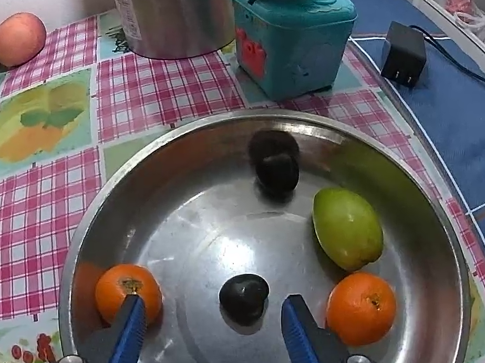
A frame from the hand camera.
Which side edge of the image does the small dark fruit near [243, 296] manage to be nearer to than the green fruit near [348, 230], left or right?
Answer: left
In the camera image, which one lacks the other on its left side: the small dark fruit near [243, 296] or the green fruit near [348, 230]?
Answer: the small dark fruit
